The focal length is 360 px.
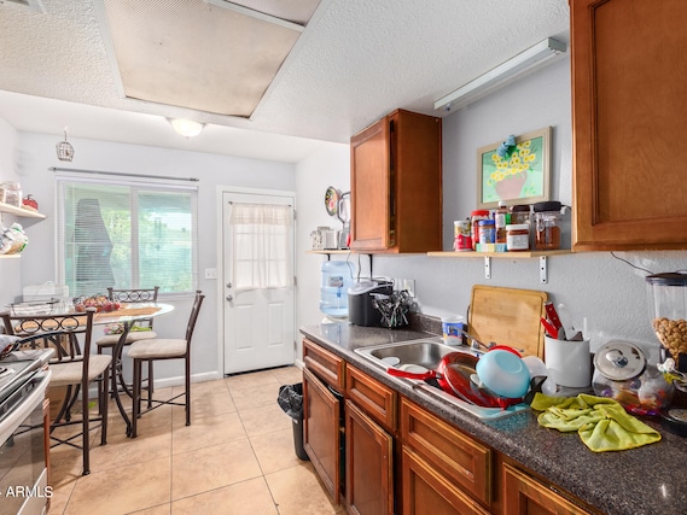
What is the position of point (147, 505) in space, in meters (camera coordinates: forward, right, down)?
(2.00, -1.07, 1.36)

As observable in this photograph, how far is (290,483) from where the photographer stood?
2.17m

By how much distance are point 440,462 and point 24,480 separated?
5.15ft

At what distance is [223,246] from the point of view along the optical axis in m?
3.97

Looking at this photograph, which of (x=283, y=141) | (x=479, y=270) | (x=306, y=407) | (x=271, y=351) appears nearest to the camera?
(x=479, y=270)

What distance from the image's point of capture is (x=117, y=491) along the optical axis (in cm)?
214

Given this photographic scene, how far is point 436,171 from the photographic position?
2102 millimetres

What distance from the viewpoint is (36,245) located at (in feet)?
10.8

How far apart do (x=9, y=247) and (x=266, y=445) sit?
7.10 feet

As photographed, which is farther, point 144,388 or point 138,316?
point 144,388

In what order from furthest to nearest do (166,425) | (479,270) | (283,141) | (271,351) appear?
(271,351), (283,141), (166,425), (479,270)

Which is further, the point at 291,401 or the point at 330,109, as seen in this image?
the point at 291,401

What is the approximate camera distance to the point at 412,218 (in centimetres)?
204

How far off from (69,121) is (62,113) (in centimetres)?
17

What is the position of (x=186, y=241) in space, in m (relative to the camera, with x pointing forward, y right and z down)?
(3.87, -1.66, -0.17)

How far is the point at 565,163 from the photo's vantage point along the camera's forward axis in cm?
142

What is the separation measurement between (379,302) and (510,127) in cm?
122

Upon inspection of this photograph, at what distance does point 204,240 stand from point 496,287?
3.15 m

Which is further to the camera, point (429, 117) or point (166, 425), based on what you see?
point (166, 425)

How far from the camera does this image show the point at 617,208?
954 millimetres

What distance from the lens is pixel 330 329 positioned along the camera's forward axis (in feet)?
7.36

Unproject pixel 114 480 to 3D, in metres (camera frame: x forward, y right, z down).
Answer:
(2.24, -1.40, 1.36)

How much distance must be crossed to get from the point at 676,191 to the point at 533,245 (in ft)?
2.21
